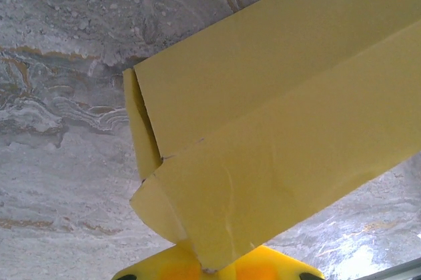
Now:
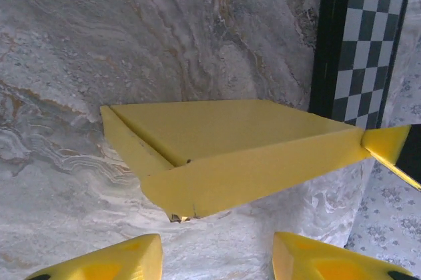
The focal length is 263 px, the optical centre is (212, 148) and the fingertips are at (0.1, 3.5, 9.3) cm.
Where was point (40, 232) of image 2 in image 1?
[108, 200]
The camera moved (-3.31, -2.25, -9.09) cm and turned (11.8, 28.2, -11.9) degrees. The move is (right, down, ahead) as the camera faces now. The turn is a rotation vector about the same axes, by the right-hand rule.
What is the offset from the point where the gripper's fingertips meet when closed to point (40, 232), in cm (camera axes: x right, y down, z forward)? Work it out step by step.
In image 1: (108, 200)
Lens distortion: small
With the camera's turn undone = (108, 200) rotated by (-11.8, -28.2, 11.9) degrees = (-141, 246)
Parallax in x = -141 - 40 = -181 px
Pixels from centre = -141 - 212 = -353 px
Depth = (focal length * move right - pixels from centre * move ahead) / parallax = (263 * (-3.31) - (-353) * (-9.09)) / (-181) = (-870.53 - 3208.77) / (-181) = -4079.3 / (-181) = 22.5 cm
Right of the camera ~ -14.9 cm
Down from the camera ~ 7.3 cm
From the fingertips = (right, down, depth) - fingertips = (-14.9, 7.3, 22.5) - (0.1, 3.5, 9.3) = (-15.0, 3.8, 13.2) cm
Between the fingers? no
